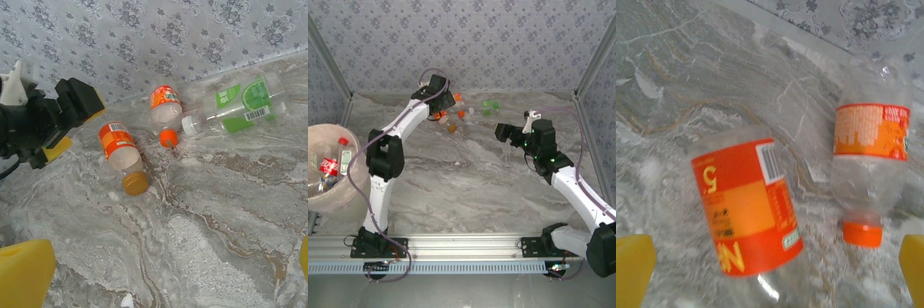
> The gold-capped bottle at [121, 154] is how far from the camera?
The depth is 443 millimeters.
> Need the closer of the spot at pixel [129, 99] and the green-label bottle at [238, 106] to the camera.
That's the green-label bottle at [238, 106].
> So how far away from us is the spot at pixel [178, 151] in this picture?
It's about 436 millimeters away.
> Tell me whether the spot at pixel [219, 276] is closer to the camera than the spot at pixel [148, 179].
Yes
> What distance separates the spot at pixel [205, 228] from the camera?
I'd estimate 332 millimeters.
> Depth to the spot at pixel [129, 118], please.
576 millimeters from the camera.
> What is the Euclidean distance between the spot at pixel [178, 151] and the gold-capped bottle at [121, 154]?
I'd say 100 millimeters.
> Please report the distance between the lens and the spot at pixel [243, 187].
The depth is 334 millimeters.
